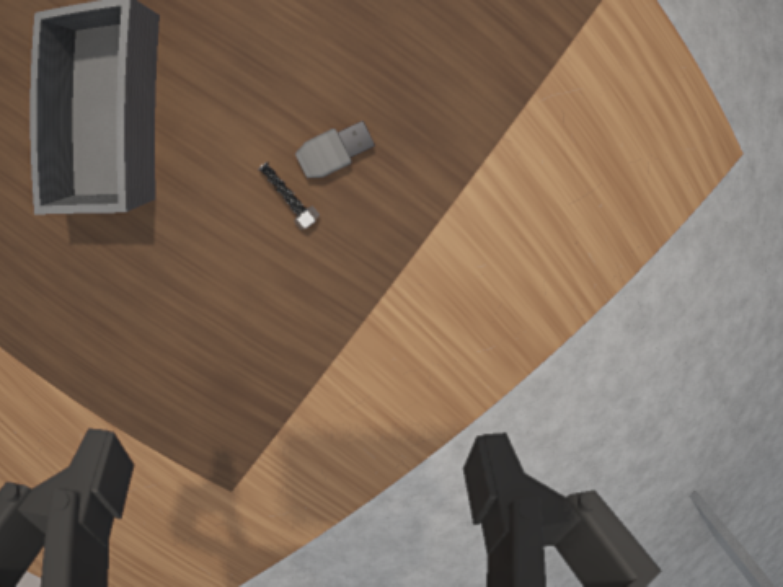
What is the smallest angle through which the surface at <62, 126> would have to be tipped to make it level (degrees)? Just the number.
90
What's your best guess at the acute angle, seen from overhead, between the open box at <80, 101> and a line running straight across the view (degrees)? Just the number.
86
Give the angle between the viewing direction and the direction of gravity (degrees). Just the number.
21
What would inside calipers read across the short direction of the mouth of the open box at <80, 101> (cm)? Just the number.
3.8
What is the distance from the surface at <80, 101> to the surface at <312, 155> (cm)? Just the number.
11.2
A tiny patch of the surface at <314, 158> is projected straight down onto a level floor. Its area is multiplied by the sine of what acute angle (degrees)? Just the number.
83
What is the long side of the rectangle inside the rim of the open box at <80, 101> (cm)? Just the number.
7.8
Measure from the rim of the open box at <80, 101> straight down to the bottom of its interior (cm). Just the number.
3.1
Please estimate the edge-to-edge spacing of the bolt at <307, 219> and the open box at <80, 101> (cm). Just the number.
4.9
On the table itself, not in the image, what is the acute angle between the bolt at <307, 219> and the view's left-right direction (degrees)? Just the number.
53
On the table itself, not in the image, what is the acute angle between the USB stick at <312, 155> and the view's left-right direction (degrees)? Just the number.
24
